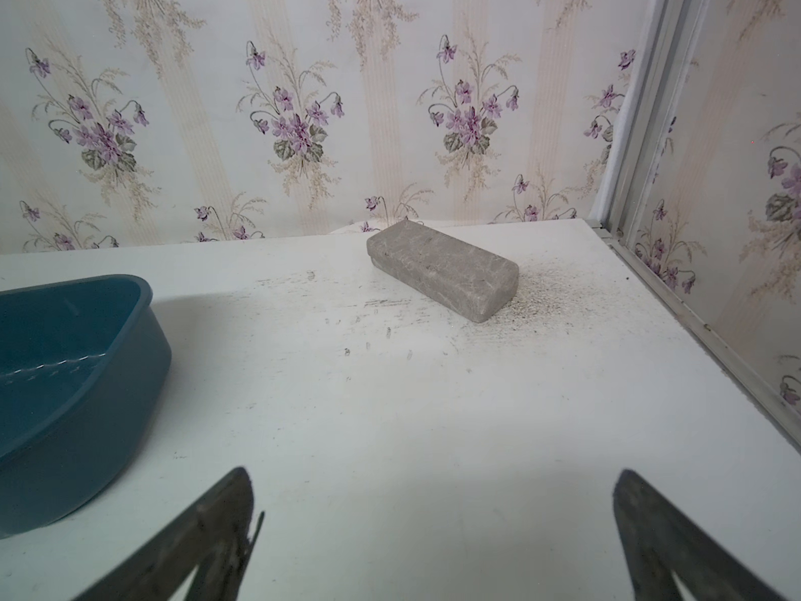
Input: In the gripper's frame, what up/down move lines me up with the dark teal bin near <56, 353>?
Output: Down by 8.1 centimetres
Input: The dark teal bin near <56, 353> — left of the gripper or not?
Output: Yes
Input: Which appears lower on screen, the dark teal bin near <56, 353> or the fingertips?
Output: The fingertips
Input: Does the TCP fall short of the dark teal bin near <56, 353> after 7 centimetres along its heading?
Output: Yes
